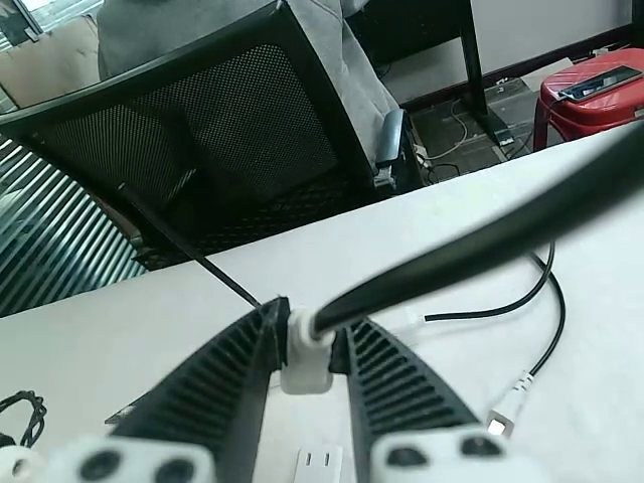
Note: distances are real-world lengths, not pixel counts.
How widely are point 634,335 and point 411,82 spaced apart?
4.622ft

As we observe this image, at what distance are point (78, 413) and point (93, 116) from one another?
0.348 m

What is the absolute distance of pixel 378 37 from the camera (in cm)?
137.0

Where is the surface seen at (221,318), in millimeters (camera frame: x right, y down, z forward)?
(-89, 78, 427)

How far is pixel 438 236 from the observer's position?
0.397m

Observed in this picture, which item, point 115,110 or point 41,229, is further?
point 41,229

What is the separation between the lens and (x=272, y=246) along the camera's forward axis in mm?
482

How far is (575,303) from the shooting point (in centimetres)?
30.3

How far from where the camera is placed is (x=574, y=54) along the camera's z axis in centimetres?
144.7

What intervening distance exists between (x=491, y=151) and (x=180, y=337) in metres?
1.137

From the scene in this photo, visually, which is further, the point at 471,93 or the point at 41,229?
the point at 471,93

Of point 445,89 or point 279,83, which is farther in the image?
point 445,89

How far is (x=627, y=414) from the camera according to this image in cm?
24.4

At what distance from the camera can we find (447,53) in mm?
1484

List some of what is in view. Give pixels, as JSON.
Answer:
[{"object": "thin black wire", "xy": [559, 333]}, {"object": "mesh chair", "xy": [232, 151]}]

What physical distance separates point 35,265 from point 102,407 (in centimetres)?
79.5

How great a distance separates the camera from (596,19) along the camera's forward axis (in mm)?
1372

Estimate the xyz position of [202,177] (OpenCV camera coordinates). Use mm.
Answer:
(-167, -85, 669)
